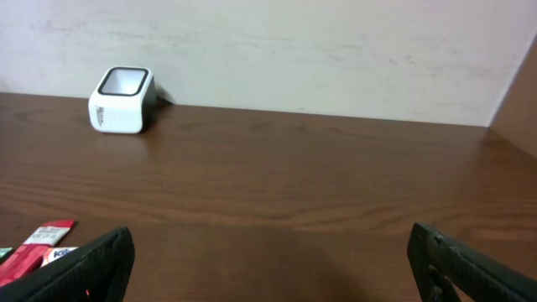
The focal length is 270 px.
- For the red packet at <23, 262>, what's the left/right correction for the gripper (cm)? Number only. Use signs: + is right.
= -22.3
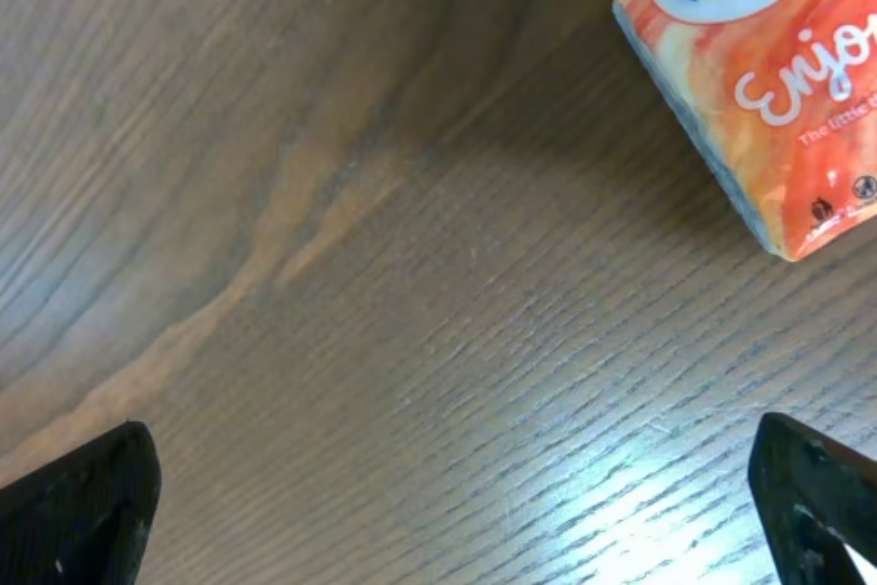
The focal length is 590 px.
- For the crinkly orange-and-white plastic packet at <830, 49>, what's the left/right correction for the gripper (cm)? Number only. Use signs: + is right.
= +7.3
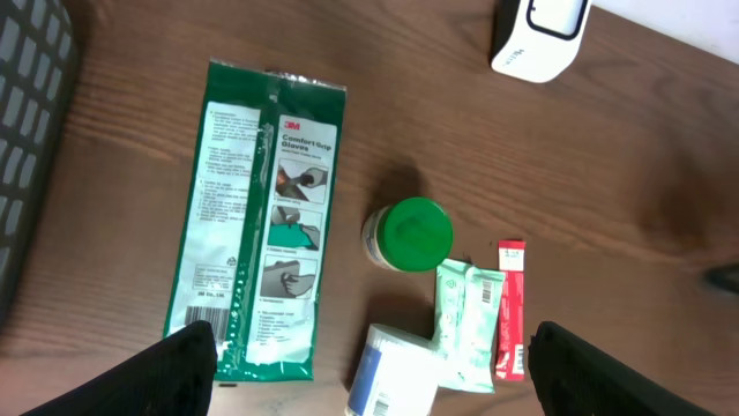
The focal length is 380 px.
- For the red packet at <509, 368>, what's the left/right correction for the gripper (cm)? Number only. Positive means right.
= +15.5
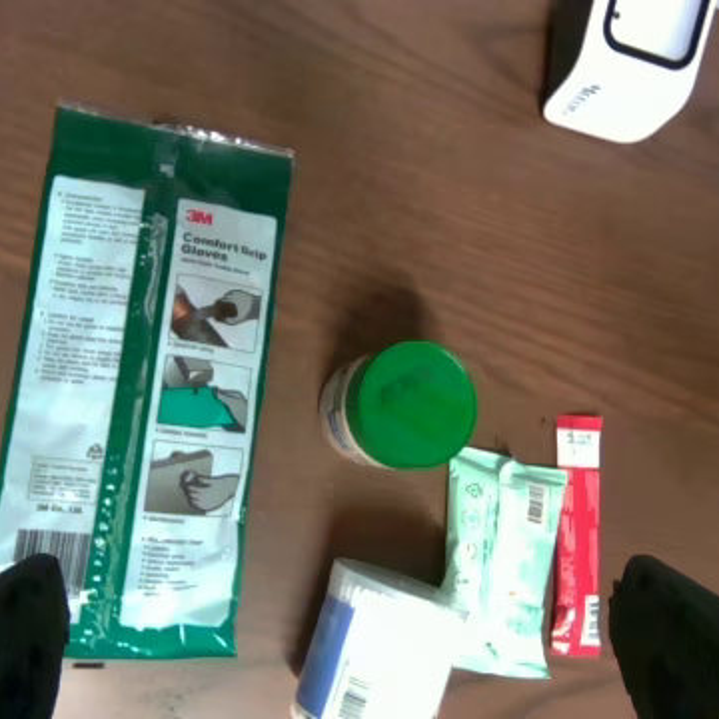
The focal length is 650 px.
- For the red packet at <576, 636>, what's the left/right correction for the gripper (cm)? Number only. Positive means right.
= +15.5
